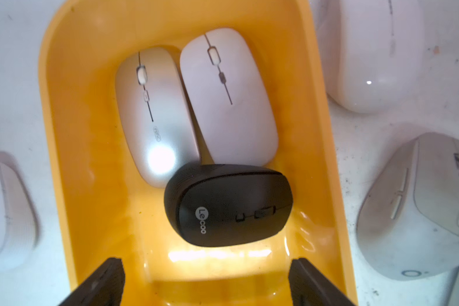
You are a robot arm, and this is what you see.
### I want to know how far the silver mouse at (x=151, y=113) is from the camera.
15.6cm.

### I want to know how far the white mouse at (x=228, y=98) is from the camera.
15.5cm.

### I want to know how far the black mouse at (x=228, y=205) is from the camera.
13.9cm.

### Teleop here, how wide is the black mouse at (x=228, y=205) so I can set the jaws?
5.8cm.

